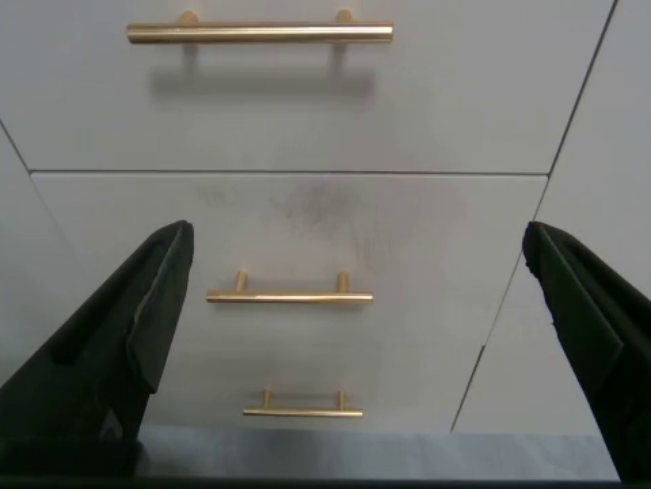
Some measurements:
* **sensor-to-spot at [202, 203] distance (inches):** 15.3
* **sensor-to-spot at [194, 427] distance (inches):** 30.3
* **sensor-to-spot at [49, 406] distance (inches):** 2.7
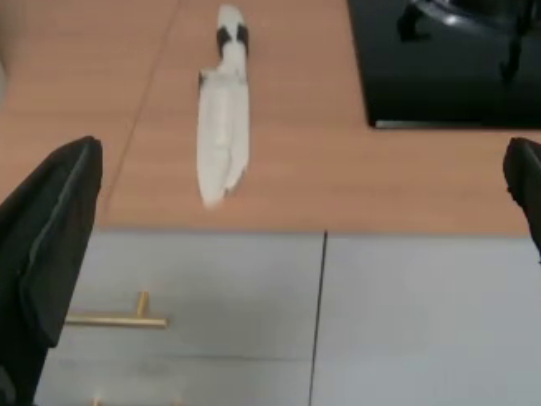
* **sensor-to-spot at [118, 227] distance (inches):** 14.5
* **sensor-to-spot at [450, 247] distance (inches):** 14.6
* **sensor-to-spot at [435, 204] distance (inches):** 14.6
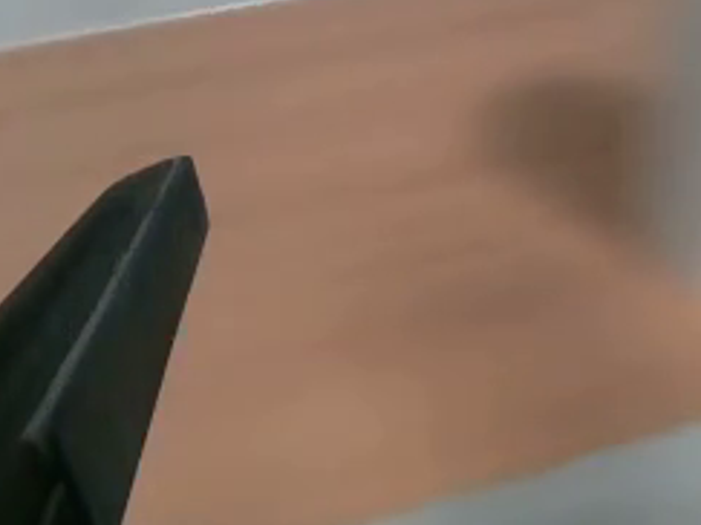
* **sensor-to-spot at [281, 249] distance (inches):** 24.7
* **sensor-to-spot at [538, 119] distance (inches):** 28.2
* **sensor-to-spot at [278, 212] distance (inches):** 26.1
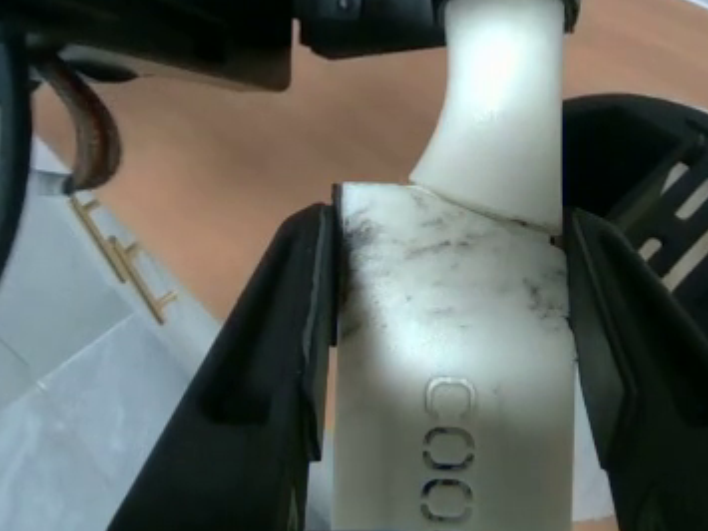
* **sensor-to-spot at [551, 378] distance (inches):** 4.5
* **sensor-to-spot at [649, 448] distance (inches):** 3.1
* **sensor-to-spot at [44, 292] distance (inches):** 47.9
